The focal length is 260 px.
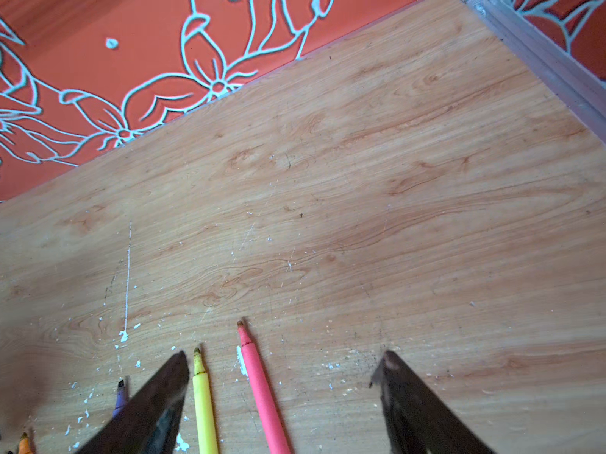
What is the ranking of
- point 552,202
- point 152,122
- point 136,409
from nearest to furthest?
point 136,409 → point 552,202 → point 152,122

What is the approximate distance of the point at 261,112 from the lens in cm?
40.3

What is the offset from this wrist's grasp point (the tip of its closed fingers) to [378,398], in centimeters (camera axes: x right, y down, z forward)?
(7.0, 8.4, 12.3)

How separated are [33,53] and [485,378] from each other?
2.282 feet

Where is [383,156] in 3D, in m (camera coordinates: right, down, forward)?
(0.094, -0.079, 0.307)

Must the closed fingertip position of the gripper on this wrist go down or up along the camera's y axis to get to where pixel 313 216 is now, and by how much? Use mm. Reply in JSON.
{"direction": "up", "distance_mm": 60}

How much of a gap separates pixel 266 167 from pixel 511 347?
0.996ft

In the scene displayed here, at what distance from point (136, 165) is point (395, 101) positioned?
1.470 ft

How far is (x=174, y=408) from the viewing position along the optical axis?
81mm

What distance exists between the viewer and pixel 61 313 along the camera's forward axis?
0.36m

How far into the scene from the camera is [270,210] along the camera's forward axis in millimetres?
323

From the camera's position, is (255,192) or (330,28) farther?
(330,28)

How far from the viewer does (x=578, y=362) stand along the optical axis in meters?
0.20

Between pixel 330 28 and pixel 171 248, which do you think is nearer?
pixel 171 248

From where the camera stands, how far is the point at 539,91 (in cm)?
28.3

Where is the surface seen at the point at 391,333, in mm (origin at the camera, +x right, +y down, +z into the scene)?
(77, 88, 234)

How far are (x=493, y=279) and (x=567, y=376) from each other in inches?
2.76

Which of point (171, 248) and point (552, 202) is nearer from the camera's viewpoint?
point (552, 202)

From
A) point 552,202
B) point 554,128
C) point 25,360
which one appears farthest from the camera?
point 25,360

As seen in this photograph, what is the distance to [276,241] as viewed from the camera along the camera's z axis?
303 mm

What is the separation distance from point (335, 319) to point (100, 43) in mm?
522

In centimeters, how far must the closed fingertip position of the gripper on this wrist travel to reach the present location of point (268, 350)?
17.7

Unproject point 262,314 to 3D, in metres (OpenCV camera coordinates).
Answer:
(-0.045, 0.088, 0.273)

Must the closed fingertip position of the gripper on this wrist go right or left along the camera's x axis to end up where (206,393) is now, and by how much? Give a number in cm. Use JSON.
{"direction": "left", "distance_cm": 8.7}

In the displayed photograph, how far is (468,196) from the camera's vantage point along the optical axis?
10.30 inches

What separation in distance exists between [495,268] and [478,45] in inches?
10.63

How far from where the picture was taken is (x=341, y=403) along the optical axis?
0.733ft
